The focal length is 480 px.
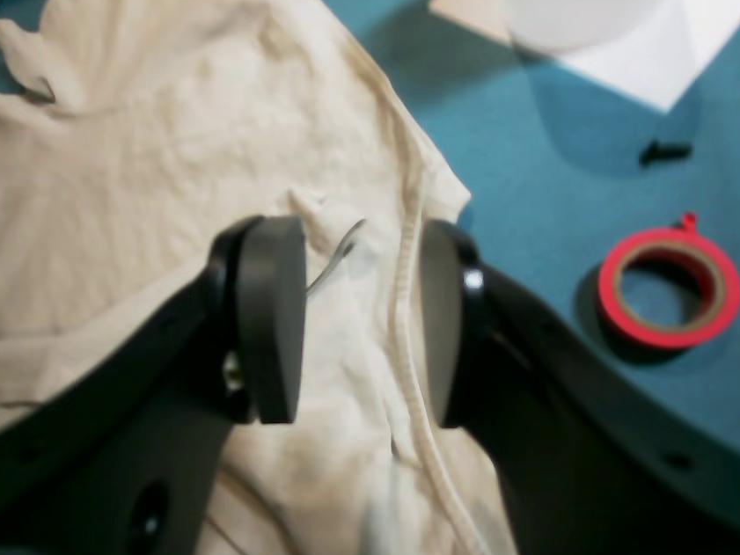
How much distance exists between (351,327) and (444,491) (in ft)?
0.261

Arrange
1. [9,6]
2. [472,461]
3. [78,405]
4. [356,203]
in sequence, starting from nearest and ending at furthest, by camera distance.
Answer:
[78,405]
[472,461]
[356,203]
[9,6]

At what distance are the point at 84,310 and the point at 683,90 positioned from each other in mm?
326

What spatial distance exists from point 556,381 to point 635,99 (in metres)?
0.212

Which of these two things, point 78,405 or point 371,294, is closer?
point 78,405

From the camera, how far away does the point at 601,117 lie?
229mm

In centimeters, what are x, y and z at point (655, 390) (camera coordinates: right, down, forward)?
(11.3, 4.5, 19.3)

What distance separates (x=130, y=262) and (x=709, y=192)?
289mm

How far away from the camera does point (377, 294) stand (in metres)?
0.229

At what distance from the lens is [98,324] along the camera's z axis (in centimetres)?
26.2

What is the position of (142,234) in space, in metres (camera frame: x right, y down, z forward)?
(-0.130, -0.025, 0.273)

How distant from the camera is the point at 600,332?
20.3cm

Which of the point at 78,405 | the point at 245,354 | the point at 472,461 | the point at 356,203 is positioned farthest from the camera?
the point at 356,203

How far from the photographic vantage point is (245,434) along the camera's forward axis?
220mm

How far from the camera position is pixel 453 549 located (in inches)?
7.27

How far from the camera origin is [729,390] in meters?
0.187

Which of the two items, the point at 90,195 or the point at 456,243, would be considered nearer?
the point at 456,243

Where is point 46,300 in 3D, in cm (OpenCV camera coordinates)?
(-19.0, 1.3, 27.8)

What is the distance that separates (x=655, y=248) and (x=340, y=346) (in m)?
0.139

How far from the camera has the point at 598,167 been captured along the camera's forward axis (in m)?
0.223

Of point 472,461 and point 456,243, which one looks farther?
point 472,461

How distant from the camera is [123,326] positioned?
0.847 feet

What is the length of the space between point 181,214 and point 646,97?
244 millimetres
